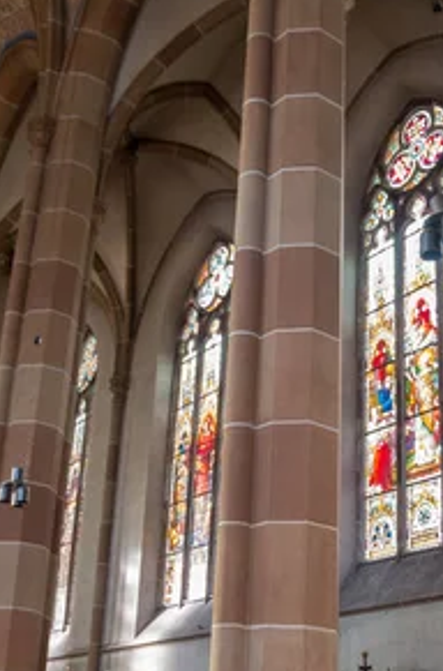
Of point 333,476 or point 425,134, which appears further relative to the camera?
point 425,134

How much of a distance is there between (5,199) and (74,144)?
3791 mm

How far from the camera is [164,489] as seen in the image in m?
16.9

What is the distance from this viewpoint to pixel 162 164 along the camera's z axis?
17691mm

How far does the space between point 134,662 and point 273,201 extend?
10708 millimetres

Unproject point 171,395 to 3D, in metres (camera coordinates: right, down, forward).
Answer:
(-0.91, 1.12, 17.68)

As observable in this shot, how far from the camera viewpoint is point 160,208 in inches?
714

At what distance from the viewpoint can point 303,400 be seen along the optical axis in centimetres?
658

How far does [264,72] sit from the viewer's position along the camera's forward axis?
7.90 meters

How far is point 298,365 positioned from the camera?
6.67 meters

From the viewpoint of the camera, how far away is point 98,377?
1964 cm

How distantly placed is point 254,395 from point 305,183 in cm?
165

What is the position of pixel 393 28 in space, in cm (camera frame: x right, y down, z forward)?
(245, -430, 1397)

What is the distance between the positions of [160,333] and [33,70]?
17.3 feet

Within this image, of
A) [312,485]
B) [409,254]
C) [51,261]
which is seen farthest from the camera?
[409,254]

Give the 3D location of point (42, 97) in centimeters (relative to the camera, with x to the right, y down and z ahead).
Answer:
(-219, -289, 1238)

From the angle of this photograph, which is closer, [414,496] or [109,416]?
[414,496]

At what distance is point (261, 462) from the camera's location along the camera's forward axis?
660cm

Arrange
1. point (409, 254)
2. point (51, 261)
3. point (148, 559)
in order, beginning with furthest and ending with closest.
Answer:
point (148, 559) > point (409, 254) > point (51, 261)

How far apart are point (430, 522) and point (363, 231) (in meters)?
4.69

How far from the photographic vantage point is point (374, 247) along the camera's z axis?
13.9m

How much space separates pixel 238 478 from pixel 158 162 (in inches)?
466

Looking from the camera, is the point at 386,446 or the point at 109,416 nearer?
the point at 386,446
